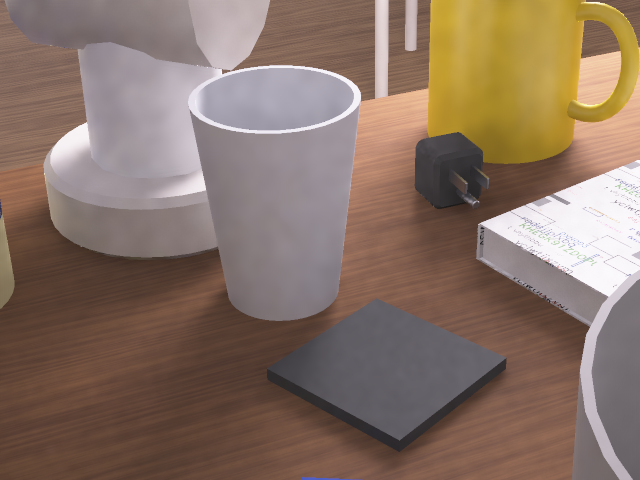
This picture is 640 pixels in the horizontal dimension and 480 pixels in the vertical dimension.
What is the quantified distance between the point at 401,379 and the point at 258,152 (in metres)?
0.112

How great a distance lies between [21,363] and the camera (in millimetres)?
521

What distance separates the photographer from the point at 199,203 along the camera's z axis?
1.908ft

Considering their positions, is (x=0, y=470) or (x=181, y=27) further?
(x=181, y=27)

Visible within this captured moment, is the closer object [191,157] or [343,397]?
[343,397]

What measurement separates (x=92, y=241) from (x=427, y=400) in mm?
205

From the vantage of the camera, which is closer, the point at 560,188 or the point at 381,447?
the point at 381,447

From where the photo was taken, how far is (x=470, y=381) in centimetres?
49.2

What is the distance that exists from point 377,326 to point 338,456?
0.083 m

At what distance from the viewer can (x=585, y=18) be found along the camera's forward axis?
65.2 centimetres

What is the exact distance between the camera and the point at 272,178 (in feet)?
1.638

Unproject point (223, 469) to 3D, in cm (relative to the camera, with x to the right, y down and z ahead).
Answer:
(-3.7, 8.8, 45.7)

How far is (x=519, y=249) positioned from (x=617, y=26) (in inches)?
6.26

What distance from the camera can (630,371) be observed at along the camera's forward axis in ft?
1.214

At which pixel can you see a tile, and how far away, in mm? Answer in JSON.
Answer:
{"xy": [387, 372], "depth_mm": 499}

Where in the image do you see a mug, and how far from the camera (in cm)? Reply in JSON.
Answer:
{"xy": [518, 73], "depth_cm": 65.4}

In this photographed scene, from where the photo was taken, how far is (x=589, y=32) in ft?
9.579

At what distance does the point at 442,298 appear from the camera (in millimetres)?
559

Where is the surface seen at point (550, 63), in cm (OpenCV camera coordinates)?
(12.7, -9.8, 65.5)
